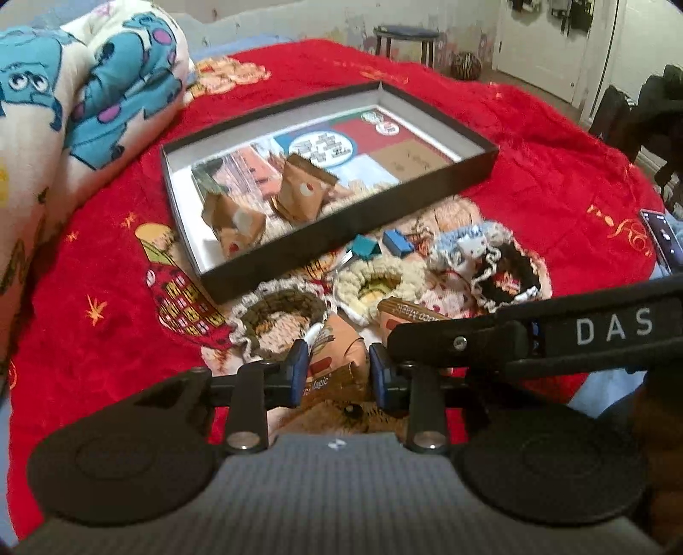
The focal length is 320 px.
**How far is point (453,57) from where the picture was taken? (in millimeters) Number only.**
1885

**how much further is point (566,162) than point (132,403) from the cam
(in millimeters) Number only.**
281

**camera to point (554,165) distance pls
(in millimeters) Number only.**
347

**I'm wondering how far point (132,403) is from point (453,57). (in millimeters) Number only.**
2621

